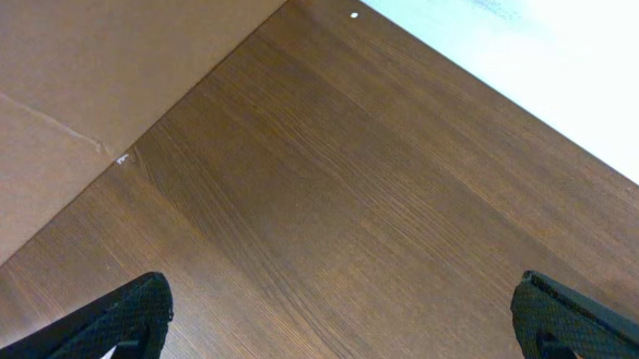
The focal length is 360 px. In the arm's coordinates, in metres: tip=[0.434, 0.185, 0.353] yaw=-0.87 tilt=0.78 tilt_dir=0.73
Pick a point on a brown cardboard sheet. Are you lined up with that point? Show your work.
Brown cardboard sheet: pixel (115, 33)
Spot straight below the gripper: (354, 284)
Gap right in the picture ≈ -0.267 m
Gap up in the picture ≈ 0.262 m
Picture right, in the arm's axes = (cos(yaw), sin(yaw)) = (cos(-0.87), sin(-0.87)) = (0.645, -0.764)
Picture up, in the arm's axes = (-sin(yaw), cos(yaw)) = (0.764, 0.645)
Move = gap right × picture right + gap up × picture up = -0.267 × (0.645, -0.764) + 0.262 × (0.764, 0.645) = (0.028, 0.373) m
Goal = tip + move = (0.434, 0.185) + (0.028, 0.373) = (0.462, 0.558) m
Distance to move = √(0.028² + 0.373²) = 0.374 m
Lined up (within 0.02 m)? 0.374 ≥ 0.02, so no
